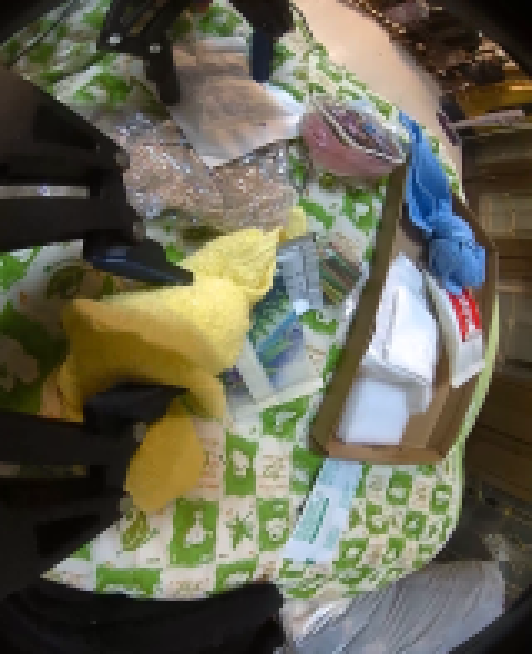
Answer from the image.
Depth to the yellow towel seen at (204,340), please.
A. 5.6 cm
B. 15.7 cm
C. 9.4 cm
C. 9.4 cm
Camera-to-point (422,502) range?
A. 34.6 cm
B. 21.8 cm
B. 21.8 cm
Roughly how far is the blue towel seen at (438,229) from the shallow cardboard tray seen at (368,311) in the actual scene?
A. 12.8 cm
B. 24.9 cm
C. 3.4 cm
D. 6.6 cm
A. 12.8 cm
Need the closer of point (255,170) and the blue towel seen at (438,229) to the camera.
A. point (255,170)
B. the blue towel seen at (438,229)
A. point (255,170)
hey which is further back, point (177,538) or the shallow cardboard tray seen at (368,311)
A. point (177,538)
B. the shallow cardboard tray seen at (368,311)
B. the shallow cardboard tray seen at (368,311)
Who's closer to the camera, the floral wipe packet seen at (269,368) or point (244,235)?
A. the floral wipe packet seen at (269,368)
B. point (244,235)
B. point (244,235)
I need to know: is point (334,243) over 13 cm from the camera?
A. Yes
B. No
A. Yes
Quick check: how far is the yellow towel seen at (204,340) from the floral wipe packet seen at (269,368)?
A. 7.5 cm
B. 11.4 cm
A. 7.5 cm
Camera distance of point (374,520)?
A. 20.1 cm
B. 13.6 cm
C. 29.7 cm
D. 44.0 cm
A. 20.1 cm
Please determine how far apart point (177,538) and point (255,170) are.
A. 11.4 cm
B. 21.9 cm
B. 21.9 cm
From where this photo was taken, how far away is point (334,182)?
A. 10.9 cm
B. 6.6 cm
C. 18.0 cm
C. 18.0 cm
